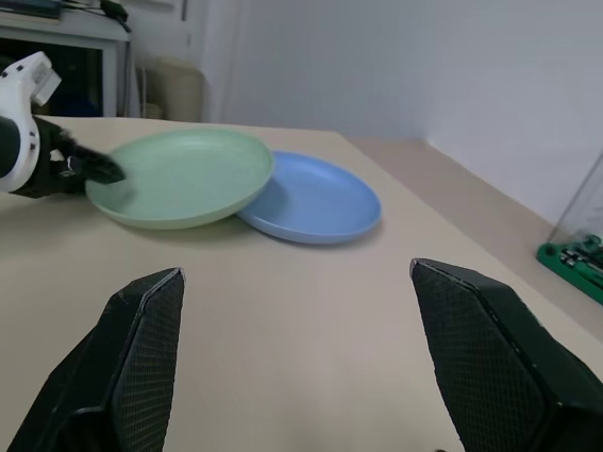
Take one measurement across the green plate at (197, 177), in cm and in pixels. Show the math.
True size: about 18.5 cm
Endpoints: (86, 189), (272, 170)
Size in the image = sqrt((272 - 86)^2 + (189 - 170)^2) = 187 px
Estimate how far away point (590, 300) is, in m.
0.459
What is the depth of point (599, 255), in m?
0.498
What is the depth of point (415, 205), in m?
0.564
